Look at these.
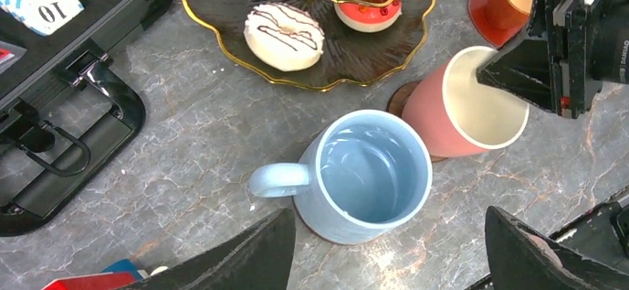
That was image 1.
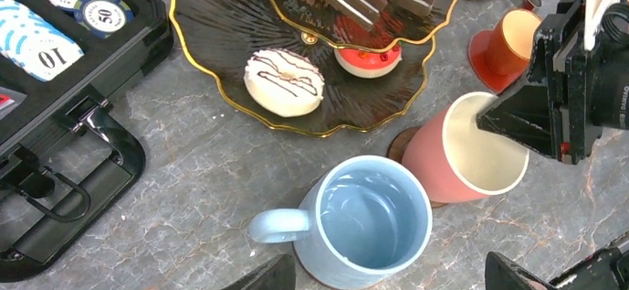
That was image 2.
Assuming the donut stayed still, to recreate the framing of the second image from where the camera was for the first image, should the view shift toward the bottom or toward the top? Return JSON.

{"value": "toward the top"}

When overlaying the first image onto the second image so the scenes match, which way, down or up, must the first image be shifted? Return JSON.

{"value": "down"}

